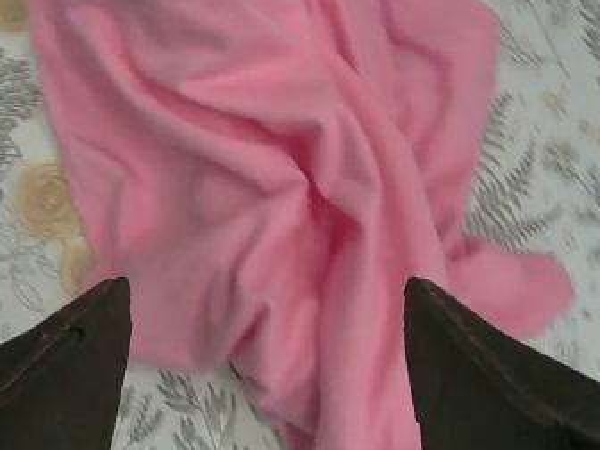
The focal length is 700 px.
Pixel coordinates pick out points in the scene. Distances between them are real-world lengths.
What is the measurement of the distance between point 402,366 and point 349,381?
3.1 cm

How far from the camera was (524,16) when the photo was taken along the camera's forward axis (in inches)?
16.56

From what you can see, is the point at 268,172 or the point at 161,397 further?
the point at 161,397

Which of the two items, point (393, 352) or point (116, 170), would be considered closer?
point (393, 352)

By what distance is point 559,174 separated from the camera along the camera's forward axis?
414mm

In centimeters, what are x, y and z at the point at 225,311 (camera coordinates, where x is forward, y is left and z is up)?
(30.2, 3.2, -3.7)

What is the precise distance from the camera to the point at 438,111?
0.36m

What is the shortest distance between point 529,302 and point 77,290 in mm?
245

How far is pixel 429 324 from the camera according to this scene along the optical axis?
0.421 ft

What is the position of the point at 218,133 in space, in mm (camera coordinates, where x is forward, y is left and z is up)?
(321, 37, 42)

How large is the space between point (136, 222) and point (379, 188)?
0.13 m

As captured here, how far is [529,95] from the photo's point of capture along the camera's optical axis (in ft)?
1.36

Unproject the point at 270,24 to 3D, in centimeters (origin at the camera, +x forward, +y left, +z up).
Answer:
(31.8, 1.4, 9.2)

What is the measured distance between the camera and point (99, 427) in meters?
0.12

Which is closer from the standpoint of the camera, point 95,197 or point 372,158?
point 372,158

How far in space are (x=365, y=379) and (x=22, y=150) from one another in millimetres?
205

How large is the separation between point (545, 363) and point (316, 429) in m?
0.24

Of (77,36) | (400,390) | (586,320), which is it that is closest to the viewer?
(400,390)

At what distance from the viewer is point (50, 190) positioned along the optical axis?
35.3 cm

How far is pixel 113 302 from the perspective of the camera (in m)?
0.13

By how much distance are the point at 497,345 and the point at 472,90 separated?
276 mm

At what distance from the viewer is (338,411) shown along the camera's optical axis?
306 mm

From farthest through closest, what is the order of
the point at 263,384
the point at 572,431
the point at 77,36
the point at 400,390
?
the point at 77,36 → the point at 400,390 → the point at 263,384 → the point at 572,431
